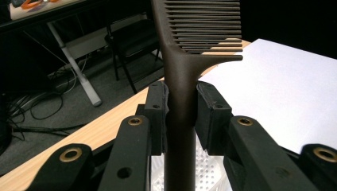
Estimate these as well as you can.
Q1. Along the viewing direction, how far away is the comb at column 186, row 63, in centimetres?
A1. About 9.9 cm

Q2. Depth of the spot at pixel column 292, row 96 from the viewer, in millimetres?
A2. About 352 mm

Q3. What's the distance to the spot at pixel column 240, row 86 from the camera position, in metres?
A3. About 0.392 m

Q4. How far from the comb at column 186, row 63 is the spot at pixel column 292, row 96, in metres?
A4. About 0.351 m

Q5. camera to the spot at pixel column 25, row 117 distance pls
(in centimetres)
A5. About 135.9 cm

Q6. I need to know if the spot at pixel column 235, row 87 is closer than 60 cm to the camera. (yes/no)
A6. Yes

